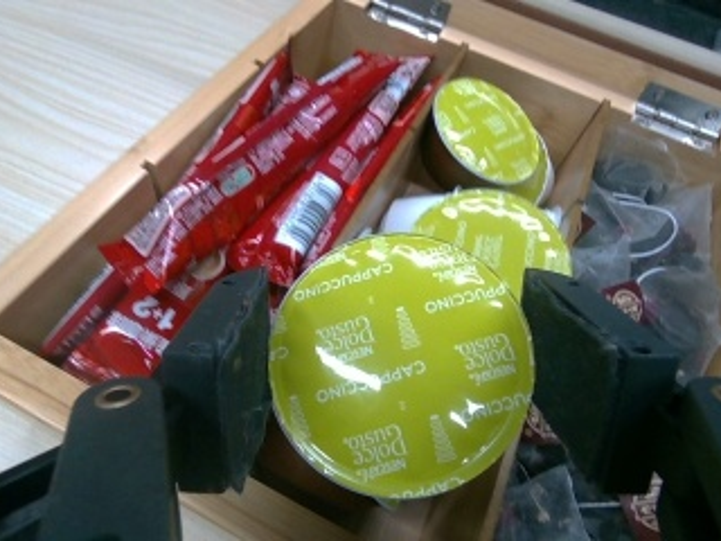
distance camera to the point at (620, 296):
177 mm.
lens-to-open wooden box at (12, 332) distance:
134 mm.
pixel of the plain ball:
Not in frame.
